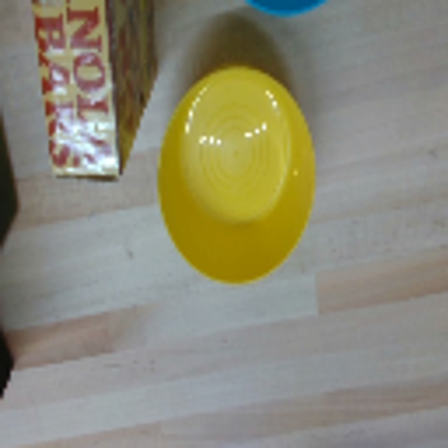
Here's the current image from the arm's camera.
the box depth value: 7.8 inches
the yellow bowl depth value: 13.4 inches
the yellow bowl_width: 4.4 inches
